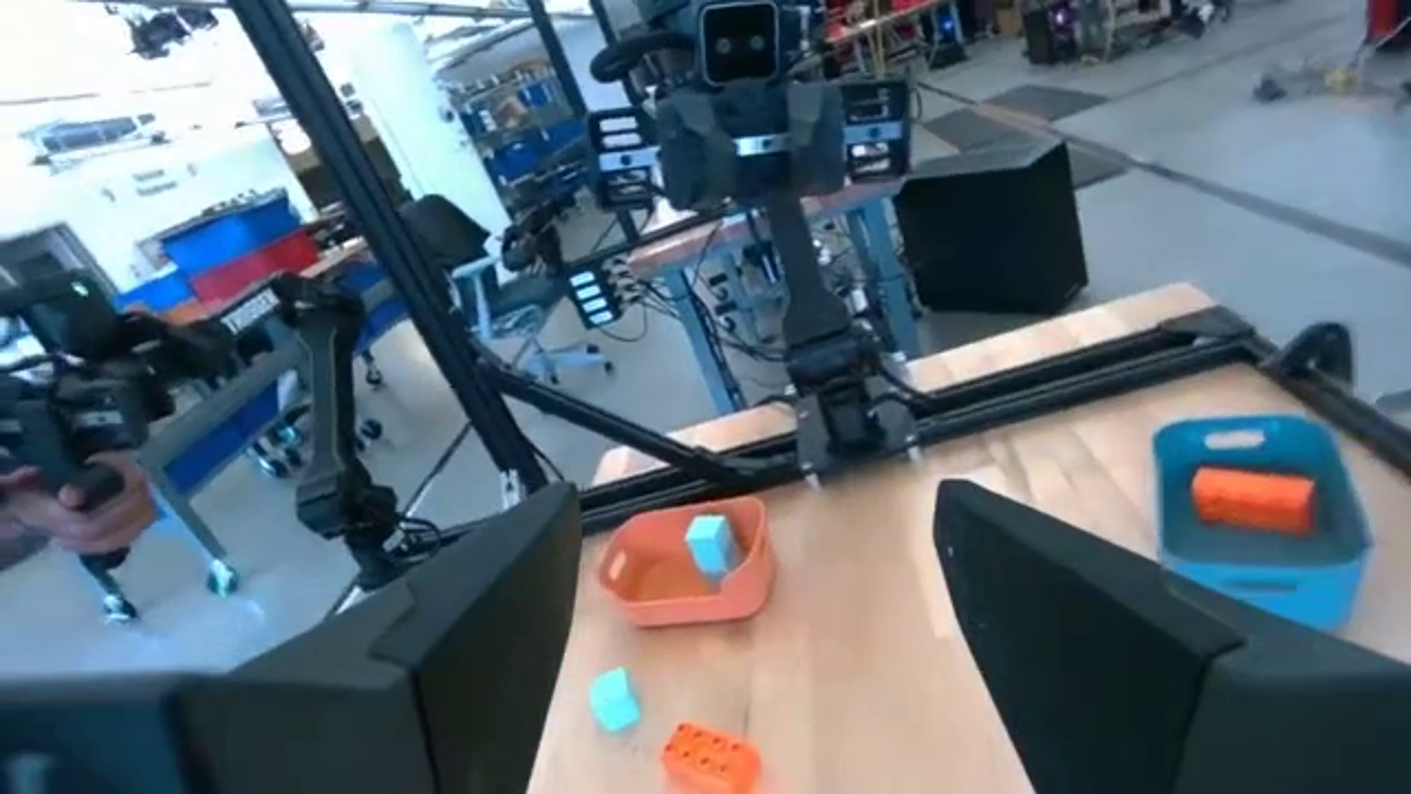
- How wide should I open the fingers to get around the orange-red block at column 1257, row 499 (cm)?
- 4.0 cm
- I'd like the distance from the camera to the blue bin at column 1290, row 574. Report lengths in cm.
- 39.7 cm
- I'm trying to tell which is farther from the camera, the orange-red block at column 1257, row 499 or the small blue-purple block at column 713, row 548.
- the small blue-purple block
